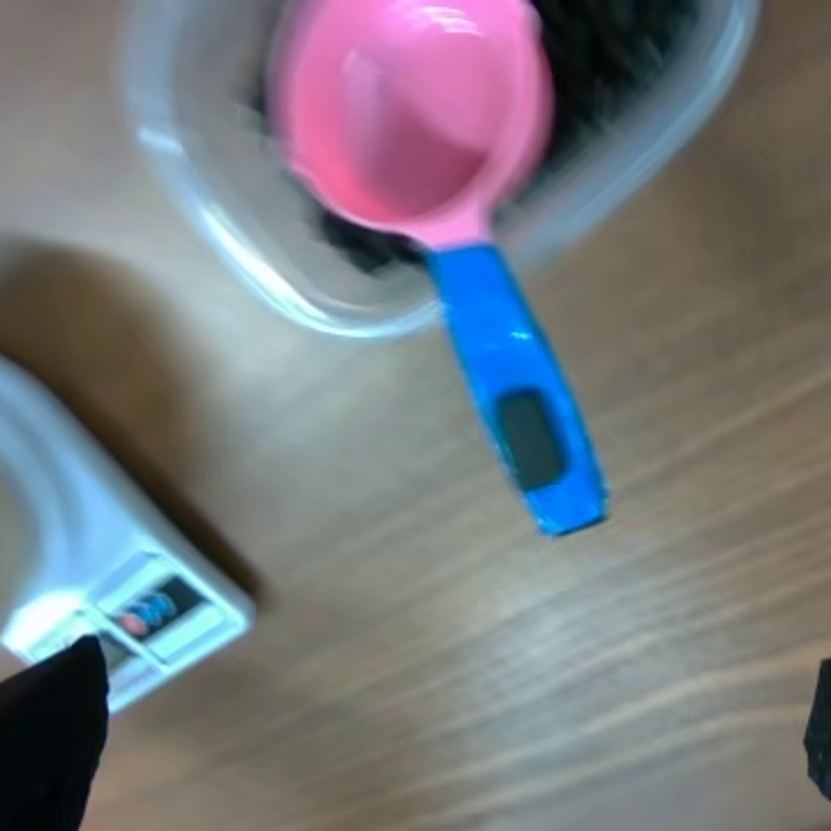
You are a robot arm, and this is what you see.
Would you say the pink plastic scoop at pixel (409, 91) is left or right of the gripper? I'm going with left.
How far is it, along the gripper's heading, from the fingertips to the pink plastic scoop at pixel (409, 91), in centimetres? 15.2 cm.
